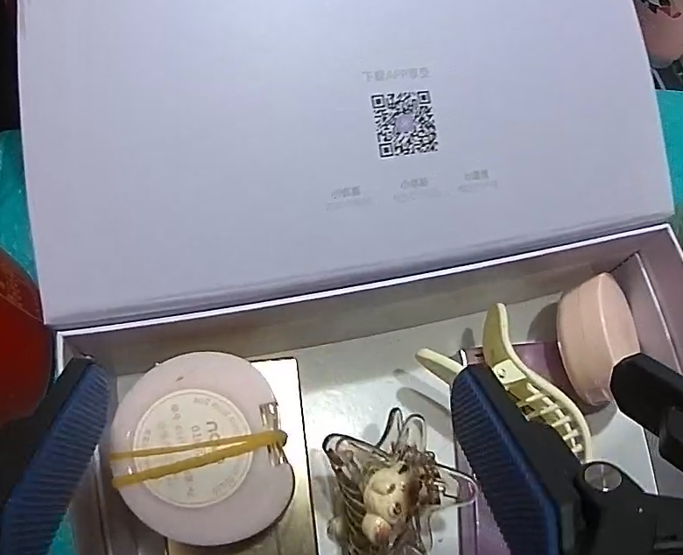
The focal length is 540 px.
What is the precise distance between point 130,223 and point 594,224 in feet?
0.487

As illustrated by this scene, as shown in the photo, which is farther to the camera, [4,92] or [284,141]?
[4,92]

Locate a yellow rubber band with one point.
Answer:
(214, 454)

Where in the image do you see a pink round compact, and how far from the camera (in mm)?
(596,340), 176 mm

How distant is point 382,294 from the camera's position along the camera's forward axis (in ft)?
0.533

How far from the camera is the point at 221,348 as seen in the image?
17.2 centimetres

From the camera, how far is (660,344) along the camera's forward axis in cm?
19.4

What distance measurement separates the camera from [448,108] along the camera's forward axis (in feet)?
0.506

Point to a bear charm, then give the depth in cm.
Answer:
[395, 492], 14.1 cm

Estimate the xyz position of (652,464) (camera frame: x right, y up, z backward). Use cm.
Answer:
(13.9, -8.5, -20.0)

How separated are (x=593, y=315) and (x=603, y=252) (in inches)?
0.97

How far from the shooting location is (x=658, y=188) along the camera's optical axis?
0.177 m

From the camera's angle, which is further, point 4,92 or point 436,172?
point 4,92

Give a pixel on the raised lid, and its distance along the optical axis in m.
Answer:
(321, 24), 0.144 m

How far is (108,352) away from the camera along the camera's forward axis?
0.152 m

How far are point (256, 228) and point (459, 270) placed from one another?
0.206 feet

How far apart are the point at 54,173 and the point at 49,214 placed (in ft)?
0.037

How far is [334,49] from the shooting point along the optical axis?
0.145m

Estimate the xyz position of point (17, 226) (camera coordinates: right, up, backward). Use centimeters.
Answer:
(-13.9, 2.0, -20.1)

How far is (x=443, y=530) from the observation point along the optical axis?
18.3 centimetres

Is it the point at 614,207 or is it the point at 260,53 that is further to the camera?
the point at 614,207
